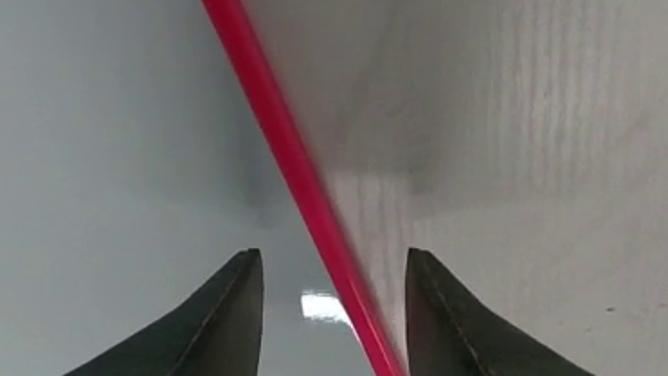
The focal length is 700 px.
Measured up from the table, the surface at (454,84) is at 0.0 centimetres.
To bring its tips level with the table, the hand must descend 1.9 centimetres.
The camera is 13.7 centimetres above the table.
